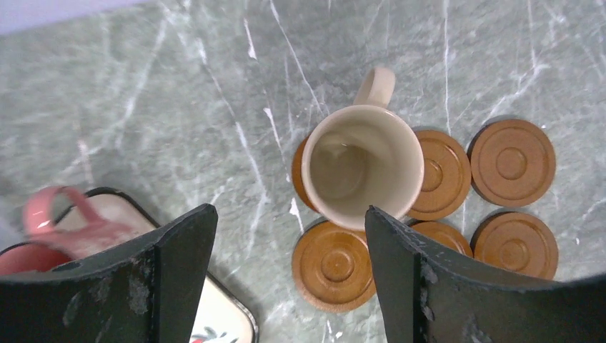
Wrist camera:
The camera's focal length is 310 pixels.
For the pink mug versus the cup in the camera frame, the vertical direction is down.
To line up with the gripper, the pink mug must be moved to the right in this image.
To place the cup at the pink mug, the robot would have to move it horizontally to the left in the image.
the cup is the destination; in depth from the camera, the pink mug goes farther
